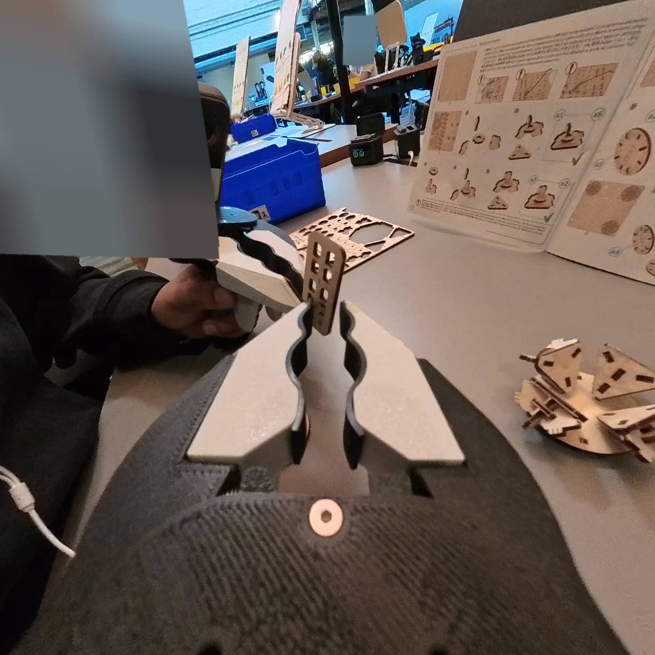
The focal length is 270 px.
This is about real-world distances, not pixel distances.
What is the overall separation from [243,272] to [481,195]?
285mm

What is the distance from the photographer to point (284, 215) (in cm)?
52.0

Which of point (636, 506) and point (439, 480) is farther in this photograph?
point (636, 506)

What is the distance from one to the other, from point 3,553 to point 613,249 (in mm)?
464

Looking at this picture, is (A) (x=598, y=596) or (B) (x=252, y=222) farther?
(B) (x=252, y=222)

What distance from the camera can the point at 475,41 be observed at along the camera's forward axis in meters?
0.270

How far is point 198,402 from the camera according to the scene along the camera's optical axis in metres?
0.077

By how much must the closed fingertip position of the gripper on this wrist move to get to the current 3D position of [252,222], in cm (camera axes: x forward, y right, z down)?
(7.5, -6.2, -7.3)

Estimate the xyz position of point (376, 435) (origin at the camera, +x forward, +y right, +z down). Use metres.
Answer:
(0.068, 0.012, 0.027)

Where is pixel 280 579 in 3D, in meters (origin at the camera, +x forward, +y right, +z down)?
(0.043, -0.007, 0.039)

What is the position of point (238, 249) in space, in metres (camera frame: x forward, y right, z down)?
(0.189, -0.061, -0.053)

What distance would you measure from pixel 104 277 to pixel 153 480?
39.8 cm

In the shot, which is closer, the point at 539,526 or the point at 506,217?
the point at 539,526

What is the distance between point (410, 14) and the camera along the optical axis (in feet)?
14.267

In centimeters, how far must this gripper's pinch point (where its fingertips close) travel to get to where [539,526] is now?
12.0

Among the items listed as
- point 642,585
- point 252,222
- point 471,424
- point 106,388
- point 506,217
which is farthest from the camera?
point 106,388

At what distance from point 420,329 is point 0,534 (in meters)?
0.305

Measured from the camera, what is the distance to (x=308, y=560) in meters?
0.045

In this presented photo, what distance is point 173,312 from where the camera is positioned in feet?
0.826

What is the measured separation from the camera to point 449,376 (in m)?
0.201

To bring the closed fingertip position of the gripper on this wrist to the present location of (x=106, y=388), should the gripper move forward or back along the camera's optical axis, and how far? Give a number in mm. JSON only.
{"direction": "forward", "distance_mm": 172}

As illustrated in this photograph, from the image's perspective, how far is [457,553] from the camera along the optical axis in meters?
0.045

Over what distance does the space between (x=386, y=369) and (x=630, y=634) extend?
0.455ft

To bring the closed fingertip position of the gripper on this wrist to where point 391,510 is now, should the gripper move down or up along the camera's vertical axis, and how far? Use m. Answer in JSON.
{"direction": "down", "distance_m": 0.048}

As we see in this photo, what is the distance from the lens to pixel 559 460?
147mm

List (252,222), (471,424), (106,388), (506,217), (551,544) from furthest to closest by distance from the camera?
1. (106,388)
2. (506,217)
3. (252,222)
4. (471,424)
5. (551,544)

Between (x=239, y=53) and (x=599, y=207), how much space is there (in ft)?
9.079
